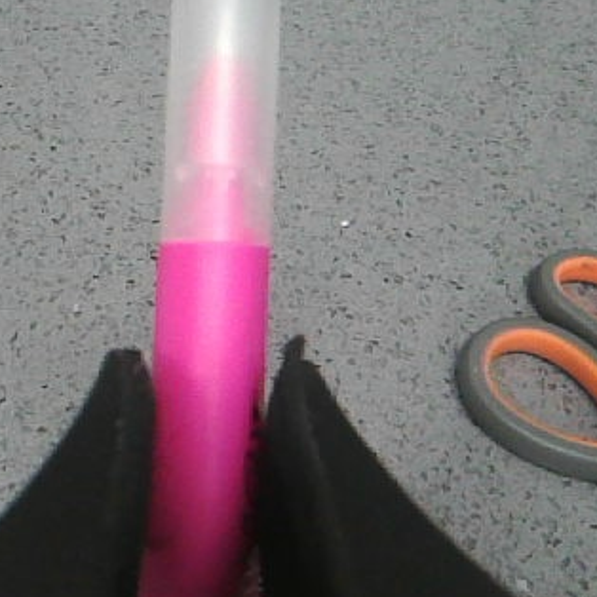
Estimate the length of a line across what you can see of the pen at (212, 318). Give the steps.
True size ≈ 1.3 cm
Opposite edges: (156, 315), (266, 321)
Size in the image = sqrt((266 - 156)^2 + (321 - 315)^2) = 110 px
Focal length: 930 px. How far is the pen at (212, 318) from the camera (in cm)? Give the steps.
Depth = focal length * true size / size in the image = 930 * 1.3 / 110 = 11.0 cm
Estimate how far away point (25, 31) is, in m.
0.371
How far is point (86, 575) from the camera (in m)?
0.069
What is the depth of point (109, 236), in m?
0.299
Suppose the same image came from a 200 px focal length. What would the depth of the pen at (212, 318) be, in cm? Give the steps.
Depth = focal length * true size / size in the image = 200 * 1.3 / 110 = 2.4 cm
